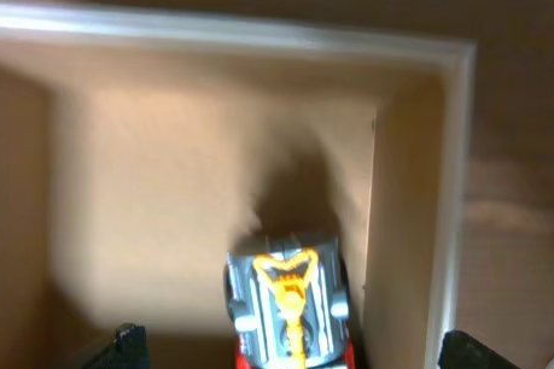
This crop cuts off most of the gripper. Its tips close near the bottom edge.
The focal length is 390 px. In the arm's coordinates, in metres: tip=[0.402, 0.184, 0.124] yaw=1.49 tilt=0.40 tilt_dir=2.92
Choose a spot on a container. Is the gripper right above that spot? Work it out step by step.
Container: pixel (132, 136)
Spot straight below the gripper: (282, 298)
Gap right in the image ≈ -0.082 m
Gap up in the image ≈ 0.075 m
Image right, in the arm's axes = (cos(yaw), sin(yaw)) = (cos(1.49), sin(1.49)) = (0.081, 0.997)
Image up, in the arm's axes = (-sin(yaw), cos(yaw)) = (-0.997, 0.081)
Move = gap right * image right + gap up * image up = -0.082 * (0.081, 0.997) + 0.075 * (-0.997, 0.081) = (-0.081, -0.076) m
New position = tip + move = (0.402, 0.184) + (-0.081, -0.076) = (0.321, 0.108) m
Length of the move = sqrt((-0.081)^2 + (-0.076)^2) = 0.111 m
Lined up (within 0.02 m)? 0.111 >= 0.02, so no
